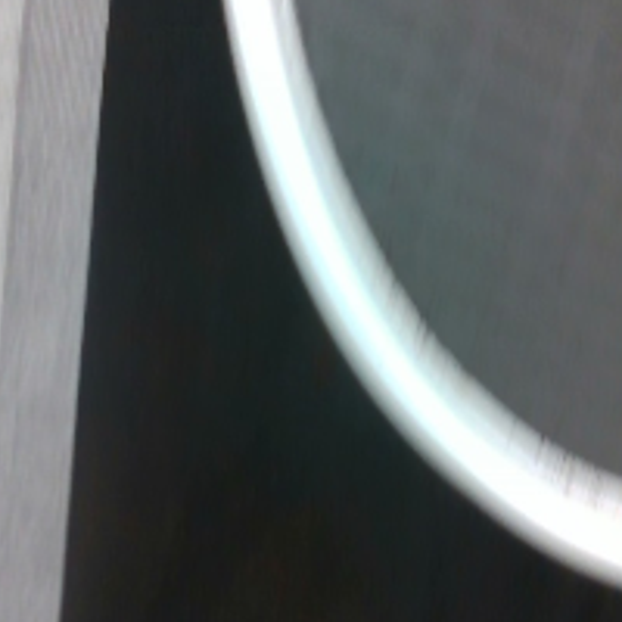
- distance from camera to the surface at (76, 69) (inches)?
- It's 15.3 in away.
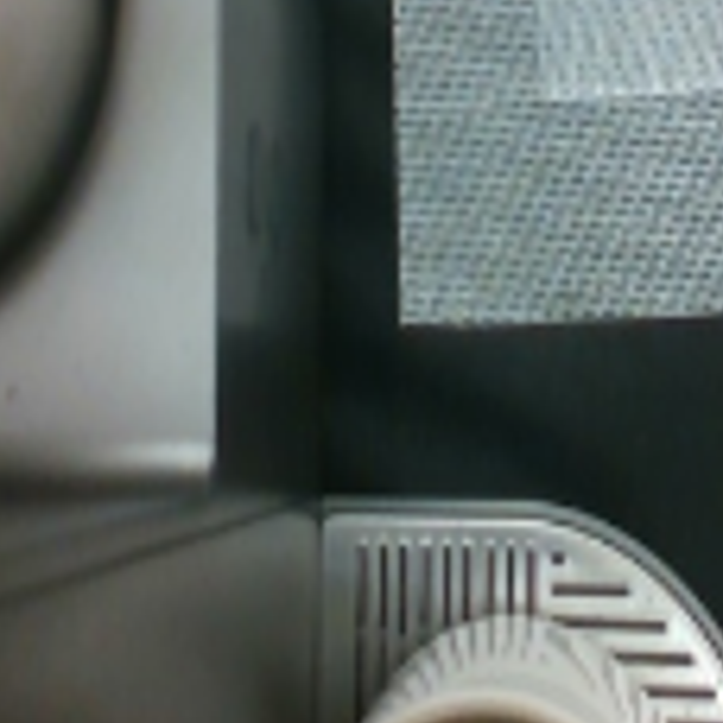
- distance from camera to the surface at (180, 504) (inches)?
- It's 11.7 in away.
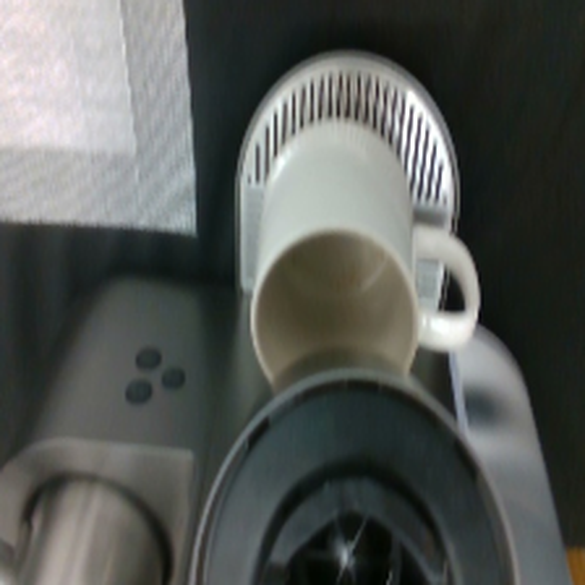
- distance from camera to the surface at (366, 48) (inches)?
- It's 16.2 in away.
